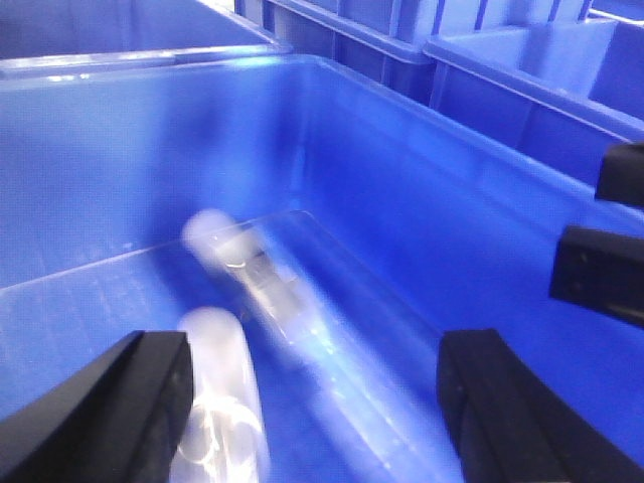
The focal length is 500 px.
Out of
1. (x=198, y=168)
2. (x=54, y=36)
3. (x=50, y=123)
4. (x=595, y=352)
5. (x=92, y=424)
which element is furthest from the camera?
(x=54, y=36)

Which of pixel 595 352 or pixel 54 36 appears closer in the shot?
pixel 595 352

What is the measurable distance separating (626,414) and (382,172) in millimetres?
225

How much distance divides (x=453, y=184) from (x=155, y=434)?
0.967 ft

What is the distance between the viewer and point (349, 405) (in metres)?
0.34

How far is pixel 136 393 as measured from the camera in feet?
0.29

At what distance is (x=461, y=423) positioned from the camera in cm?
8.7

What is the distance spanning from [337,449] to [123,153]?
0.26 metres

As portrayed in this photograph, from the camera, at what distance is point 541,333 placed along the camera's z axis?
0.31m

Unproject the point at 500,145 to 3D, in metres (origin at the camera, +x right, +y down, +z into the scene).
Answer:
(0.117, -0.045, 0.306)

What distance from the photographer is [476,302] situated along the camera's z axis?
0.34 metres

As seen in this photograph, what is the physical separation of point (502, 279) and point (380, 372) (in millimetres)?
109

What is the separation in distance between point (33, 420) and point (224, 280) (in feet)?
1.12

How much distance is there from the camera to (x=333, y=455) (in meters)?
0.30

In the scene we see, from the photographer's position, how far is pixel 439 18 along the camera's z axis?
477 millimetres

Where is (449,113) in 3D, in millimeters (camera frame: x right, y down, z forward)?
(144, -110, 517)

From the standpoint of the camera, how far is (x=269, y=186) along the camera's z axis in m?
0.48

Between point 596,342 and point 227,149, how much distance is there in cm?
30.7

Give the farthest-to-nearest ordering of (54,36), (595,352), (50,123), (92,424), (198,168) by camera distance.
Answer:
(54,36), (198,168), (50,123), (595,352), (92,424)

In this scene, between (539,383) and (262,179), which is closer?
(539,383)

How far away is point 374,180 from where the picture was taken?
1.356 feet

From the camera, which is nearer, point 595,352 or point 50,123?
point 595,352

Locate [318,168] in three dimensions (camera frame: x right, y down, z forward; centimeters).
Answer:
(0.8, -4.7, 46.7)
